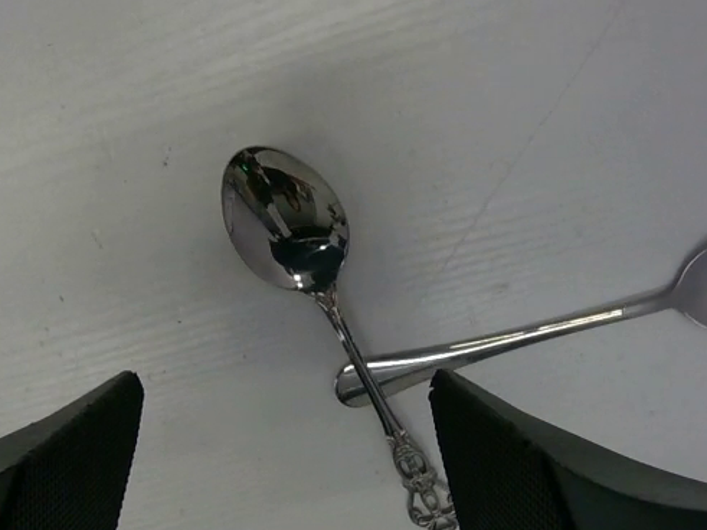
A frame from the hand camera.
How far into the scene is the shiny silver round-bowled spoon at column 285, row 222, counting from the camera?
It's about 6.1 in away.

